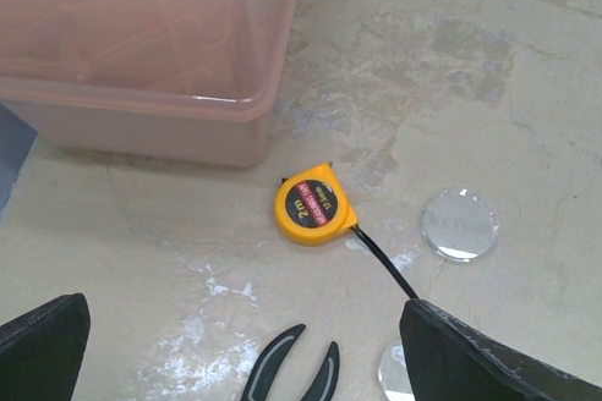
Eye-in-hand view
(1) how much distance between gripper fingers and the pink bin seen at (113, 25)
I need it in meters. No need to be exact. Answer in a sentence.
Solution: From the end effector fingertips to the pink bin seen at (113, 25) it is 0.21 meters.
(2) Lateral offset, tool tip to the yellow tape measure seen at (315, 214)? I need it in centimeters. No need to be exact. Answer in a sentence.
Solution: Seen from the wrist camera, the yellow tape measure seen at (315, 214) is offset from the fingertips by 4 centimeters right.
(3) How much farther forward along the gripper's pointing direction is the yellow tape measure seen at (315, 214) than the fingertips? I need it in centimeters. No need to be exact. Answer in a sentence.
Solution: Along where the gripper points, the separation between its tips and the yellow tape measure seen at (315, 214) is 19 centimeters.
